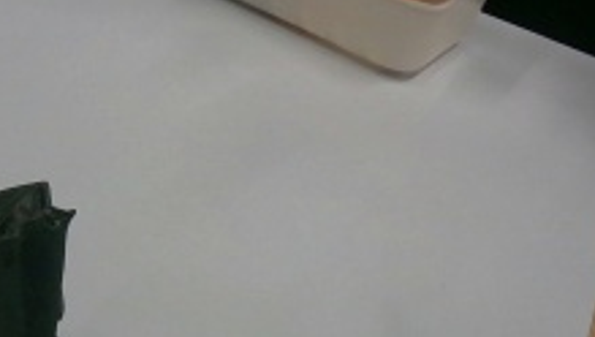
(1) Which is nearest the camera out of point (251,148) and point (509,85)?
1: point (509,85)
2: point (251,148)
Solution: 2
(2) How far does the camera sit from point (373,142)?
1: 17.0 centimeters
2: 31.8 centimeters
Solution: 2
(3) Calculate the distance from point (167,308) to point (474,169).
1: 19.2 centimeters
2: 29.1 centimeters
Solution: 1
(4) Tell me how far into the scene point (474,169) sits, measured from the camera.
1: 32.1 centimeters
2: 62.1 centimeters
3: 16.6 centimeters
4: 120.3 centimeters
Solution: 1
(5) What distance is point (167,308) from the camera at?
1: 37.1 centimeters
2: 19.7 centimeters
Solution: 2
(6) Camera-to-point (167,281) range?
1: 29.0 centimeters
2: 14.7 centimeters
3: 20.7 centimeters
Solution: 3
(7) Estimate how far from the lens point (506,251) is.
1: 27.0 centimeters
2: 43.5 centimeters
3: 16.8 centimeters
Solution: 1
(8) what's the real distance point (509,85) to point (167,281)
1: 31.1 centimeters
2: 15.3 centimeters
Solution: 1
